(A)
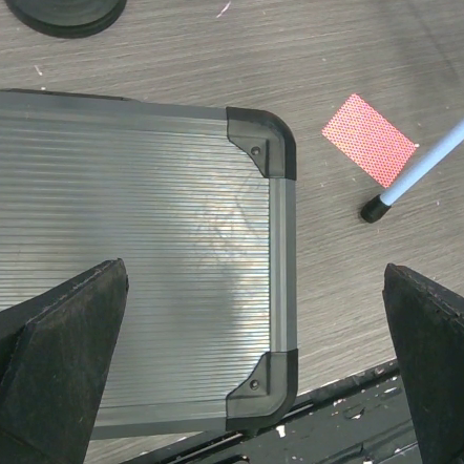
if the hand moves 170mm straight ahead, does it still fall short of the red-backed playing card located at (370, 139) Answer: Yes
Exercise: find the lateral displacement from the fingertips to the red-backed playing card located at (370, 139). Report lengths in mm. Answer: right by 115
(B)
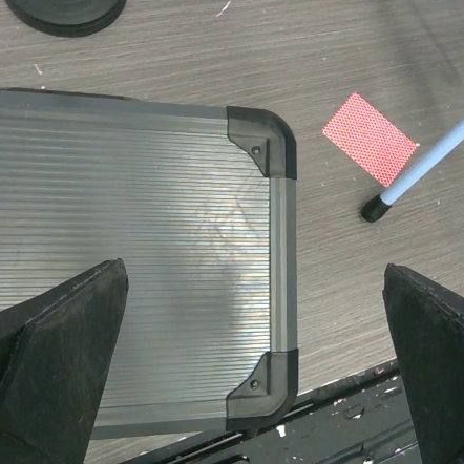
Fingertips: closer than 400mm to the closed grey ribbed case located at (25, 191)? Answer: Yes
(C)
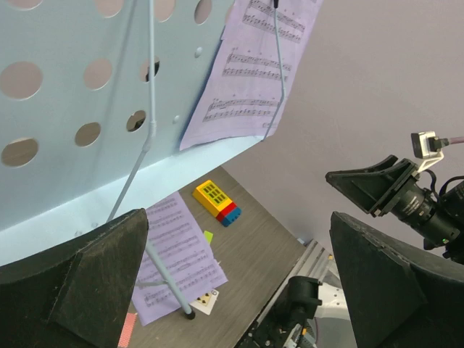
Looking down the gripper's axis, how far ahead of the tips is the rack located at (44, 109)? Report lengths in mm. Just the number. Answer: 66
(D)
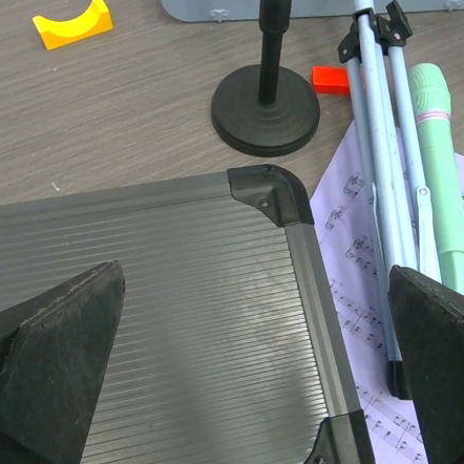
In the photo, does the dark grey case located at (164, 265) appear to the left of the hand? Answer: Yes
